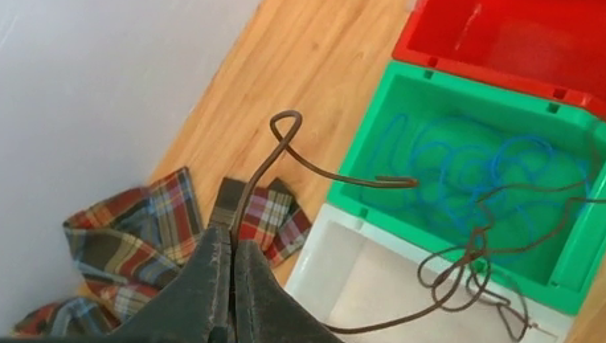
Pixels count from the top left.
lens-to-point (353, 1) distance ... 0.574 m
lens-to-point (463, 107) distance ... 0.453 m
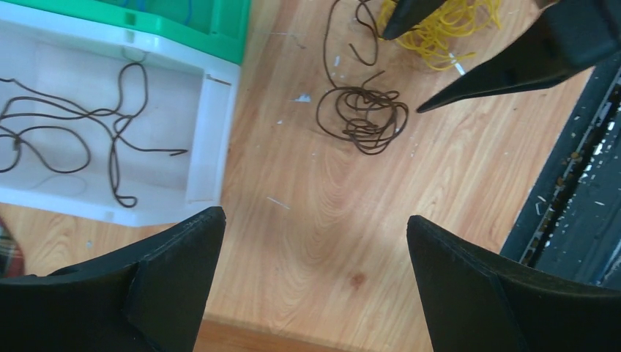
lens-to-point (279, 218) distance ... 0.286 m
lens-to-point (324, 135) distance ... 0.277 m
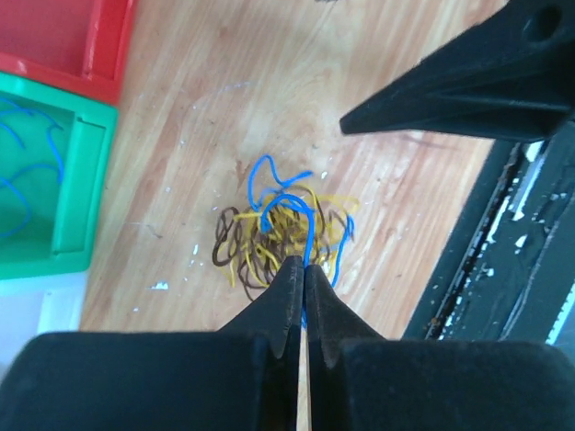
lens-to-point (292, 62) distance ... 0.328 m
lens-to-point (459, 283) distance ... 0.387 m
